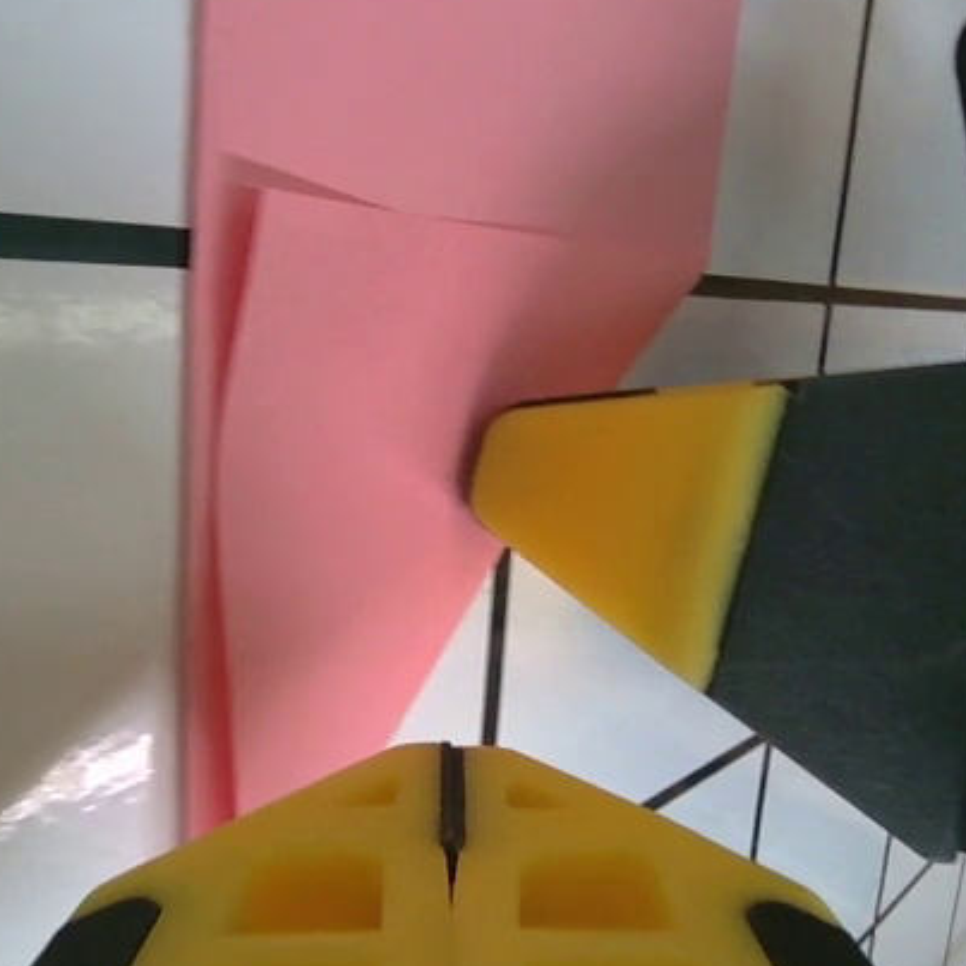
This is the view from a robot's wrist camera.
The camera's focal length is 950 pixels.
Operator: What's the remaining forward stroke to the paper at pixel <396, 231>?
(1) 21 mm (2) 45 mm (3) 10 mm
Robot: 2
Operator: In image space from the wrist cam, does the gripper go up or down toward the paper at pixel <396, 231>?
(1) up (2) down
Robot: 1
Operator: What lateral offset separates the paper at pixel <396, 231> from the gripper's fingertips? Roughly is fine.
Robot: Left 7 mm
